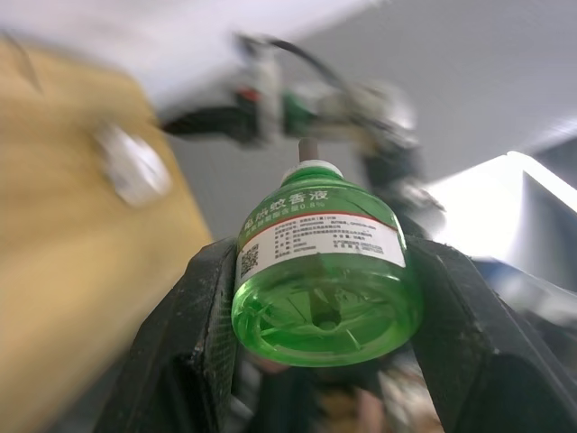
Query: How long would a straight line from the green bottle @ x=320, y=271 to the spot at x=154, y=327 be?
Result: 3.1cm.
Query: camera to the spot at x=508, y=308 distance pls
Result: 6.2cm.
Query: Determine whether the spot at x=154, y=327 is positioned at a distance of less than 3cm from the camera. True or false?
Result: False.
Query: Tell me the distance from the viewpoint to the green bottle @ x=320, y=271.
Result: 6.7cm.
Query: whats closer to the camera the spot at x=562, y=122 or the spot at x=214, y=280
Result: The spot at x=214, y=280.
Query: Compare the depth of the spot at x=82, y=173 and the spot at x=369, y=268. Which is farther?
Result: The spot at x=82, y=173.
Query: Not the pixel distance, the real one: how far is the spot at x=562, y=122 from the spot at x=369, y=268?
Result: 98.2cm.
